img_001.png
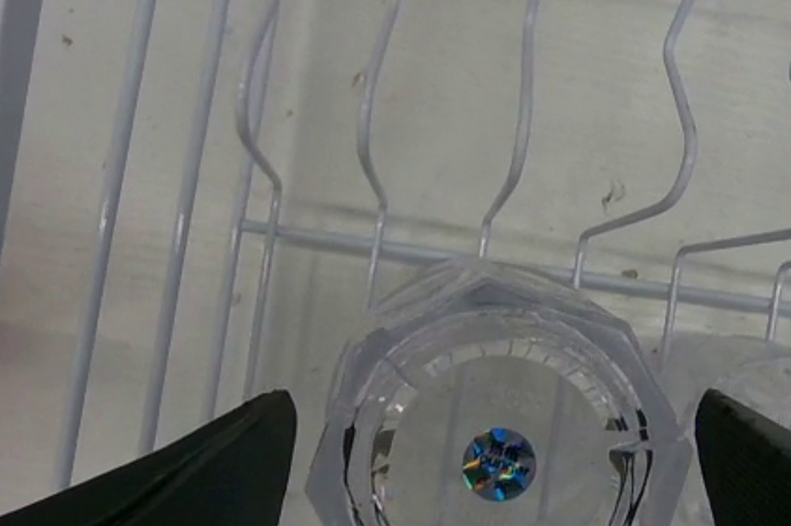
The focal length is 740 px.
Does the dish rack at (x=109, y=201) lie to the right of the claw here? no
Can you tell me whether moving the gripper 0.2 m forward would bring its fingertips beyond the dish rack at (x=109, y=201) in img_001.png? yes
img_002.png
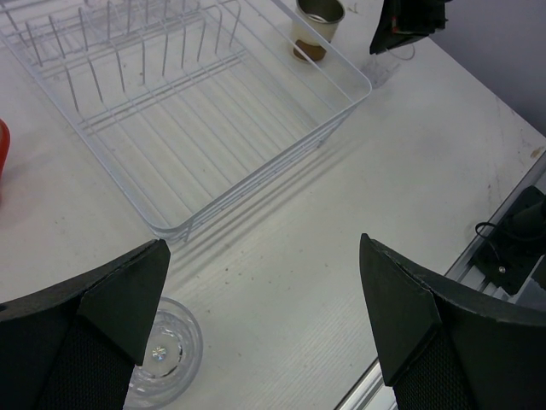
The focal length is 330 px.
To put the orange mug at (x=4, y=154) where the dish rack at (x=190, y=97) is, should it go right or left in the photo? right
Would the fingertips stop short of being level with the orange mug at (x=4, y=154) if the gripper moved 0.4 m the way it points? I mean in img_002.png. no
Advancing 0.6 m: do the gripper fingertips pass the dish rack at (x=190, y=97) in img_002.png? yes
